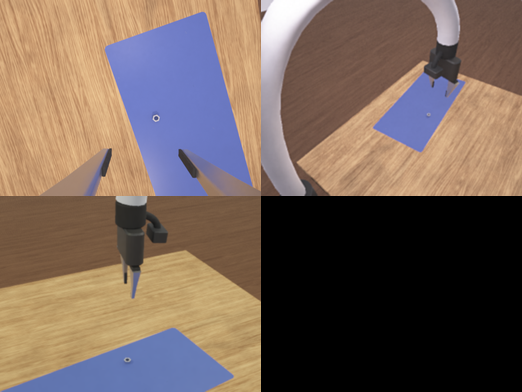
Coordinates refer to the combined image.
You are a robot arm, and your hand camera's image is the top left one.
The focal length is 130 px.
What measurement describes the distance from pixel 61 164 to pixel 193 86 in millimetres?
316

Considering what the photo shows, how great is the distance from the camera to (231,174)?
0.876 ft

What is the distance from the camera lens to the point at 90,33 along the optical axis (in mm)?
240

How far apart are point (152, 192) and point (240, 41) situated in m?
0.353

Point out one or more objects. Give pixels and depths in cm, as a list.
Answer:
- nut (157, 119): 25.2 cm

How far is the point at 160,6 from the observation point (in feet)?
0.773

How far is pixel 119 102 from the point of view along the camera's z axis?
25.3cm

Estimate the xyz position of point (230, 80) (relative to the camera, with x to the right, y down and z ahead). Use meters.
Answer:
(0.196, -0.035, 0.249)

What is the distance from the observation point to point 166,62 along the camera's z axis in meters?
0.245

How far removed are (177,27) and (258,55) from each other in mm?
167

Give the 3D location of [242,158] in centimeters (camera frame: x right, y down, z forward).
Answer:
(23.4, 12.5, 26.4)

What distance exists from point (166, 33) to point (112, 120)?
19.8cm

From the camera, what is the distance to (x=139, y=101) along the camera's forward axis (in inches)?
9.93

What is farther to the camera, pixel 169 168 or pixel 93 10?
pixel 169 168

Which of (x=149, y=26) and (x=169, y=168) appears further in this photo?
(x=169, y=168)

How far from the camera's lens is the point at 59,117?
10.06 inches

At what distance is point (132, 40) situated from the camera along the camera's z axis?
0.791 feet
